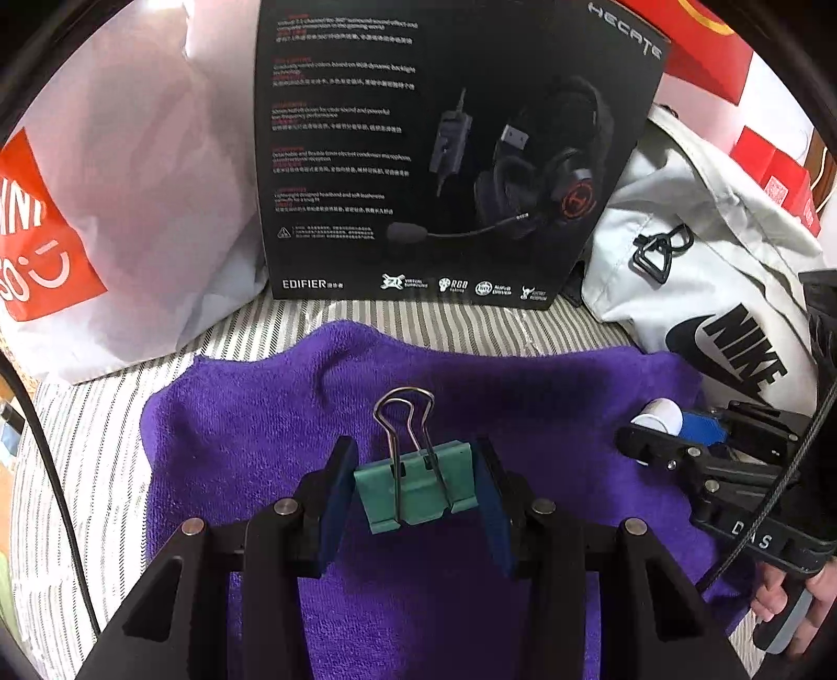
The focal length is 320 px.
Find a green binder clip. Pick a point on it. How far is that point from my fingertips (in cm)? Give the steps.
Where the fingertips would meet: pixel (412, 446), depth ~ 13.1 cm
Green binder clip: pixel (434, 480), depth ~ 10.5 cm
Ahead = object depth - fingertip depth = 10.5 - 13.1 = -2.6 cm
Right of the fingertips ~ 0.7 cm
Down from the fingertips ~ 0.6 cm
Straight-line distance = sqrt(ahead**2 + right**2 + down**2) = sqrt((-2.6)**2 + 0.7**2 + 0.6**2) = 2.8 cm
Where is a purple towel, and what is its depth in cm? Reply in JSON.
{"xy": [411, 603], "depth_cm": 10.8}
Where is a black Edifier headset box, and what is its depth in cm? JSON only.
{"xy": [445, 149], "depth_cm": 13.4}
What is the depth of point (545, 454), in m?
0.159
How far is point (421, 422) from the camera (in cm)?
12.8
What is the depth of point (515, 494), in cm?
8.0
